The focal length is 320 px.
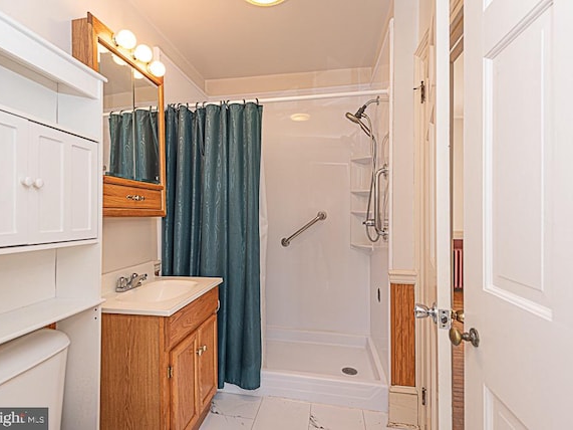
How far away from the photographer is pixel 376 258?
8.46 feet

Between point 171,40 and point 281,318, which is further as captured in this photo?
point 281,318

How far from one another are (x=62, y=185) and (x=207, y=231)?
981mm

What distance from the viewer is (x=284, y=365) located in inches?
96.2

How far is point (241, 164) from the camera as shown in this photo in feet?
6.83

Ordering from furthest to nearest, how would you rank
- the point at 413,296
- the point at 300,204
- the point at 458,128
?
1. the point at 300,204
2. the point at 458,128
3. the point at 413,296

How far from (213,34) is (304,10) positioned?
0.69 m

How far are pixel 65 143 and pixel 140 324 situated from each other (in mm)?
798

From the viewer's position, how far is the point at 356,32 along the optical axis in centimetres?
227

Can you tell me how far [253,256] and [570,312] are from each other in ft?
5.74

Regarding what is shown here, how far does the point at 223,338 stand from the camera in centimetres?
207

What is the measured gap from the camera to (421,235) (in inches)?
68.4

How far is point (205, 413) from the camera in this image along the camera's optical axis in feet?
6.20

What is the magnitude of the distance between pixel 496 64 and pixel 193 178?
1.80m

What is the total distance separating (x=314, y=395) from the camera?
6.68 ft

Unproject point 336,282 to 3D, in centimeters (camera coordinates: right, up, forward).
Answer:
(47, -63, 295)

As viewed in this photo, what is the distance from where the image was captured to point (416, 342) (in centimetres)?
181

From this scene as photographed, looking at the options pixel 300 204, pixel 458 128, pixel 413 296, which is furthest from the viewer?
pixel 300 204

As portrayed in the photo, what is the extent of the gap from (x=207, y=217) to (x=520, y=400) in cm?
180

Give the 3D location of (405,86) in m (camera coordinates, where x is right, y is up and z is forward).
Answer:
(0.70, 0.75, 1.87)

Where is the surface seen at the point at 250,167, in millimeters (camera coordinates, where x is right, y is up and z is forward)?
(-229, 304, 2063)

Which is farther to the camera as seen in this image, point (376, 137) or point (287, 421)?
point (376, 137)

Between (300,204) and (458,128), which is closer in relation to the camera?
(458,128)
